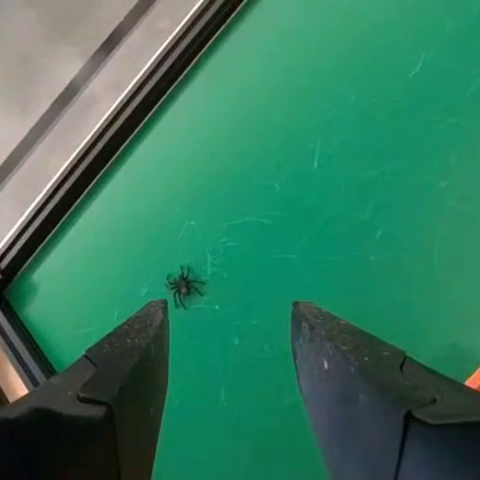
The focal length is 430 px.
The side offset from the fingertips to the spider @ [183, 286] works out to 2 centimetres left.
Ignoring sideways offset, the spider @ [183, 286] is ahead of the fingertips along the gripper's pointing direction by 21 centimetres.
